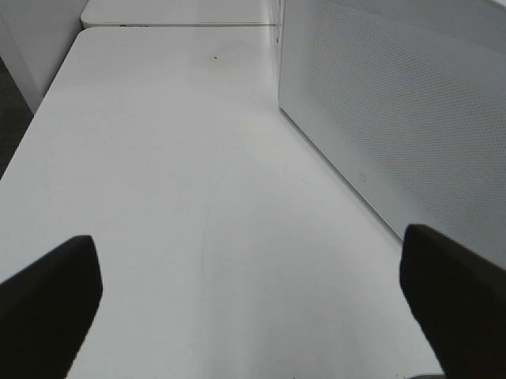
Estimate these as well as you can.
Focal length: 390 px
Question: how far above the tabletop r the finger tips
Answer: The drop is 25.3 centimetres.

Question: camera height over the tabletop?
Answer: It's 36.5 centimetres up.

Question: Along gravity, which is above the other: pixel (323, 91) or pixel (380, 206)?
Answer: Pixel (323, 91) is higher.

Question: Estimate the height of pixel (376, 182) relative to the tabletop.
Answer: It's 4.9 centimetres up.

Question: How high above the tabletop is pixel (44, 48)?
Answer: It's 3.8 centimetres up.

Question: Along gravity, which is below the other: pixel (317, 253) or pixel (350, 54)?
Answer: It's pixel (317, 253).

